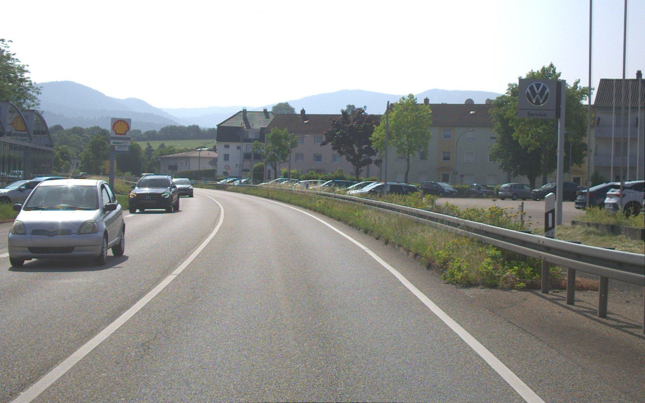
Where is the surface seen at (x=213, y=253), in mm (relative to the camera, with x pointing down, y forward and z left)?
(1134, 23475, 2182)

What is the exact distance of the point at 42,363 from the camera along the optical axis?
31.2 ft

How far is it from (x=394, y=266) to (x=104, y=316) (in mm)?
8271

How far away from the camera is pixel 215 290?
1578cm

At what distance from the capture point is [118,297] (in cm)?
1503

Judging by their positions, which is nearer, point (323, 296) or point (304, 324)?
point (304, 324)

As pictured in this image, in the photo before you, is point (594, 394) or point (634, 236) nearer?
point (594, 394)

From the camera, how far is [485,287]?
1620 cm

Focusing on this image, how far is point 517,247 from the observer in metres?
16.4

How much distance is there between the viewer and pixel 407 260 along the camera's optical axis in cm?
2181

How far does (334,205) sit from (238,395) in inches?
1608

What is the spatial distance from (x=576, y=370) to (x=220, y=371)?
288 centimetres

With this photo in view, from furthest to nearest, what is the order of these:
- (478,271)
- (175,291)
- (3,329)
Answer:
(478,271) → (175,291) → (3,329)

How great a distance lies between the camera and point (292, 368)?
9408mm

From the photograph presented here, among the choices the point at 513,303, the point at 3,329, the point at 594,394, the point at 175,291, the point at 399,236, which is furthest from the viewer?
the point at 399,236

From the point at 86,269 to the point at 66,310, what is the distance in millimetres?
6107

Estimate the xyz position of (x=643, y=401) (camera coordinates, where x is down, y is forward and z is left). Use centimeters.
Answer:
(141, 801, -225)

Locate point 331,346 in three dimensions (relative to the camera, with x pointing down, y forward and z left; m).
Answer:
(1.36, 10.55, -0.10)

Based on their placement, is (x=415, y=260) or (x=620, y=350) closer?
(x=620, y=350)

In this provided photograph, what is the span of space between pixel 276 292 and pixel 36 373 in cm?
695

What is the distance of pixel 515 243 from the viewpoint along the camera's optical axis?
16715 millimetres

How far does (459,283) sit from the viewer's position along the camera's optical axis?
660 inches

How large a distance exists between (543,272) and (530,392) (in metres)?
8.59
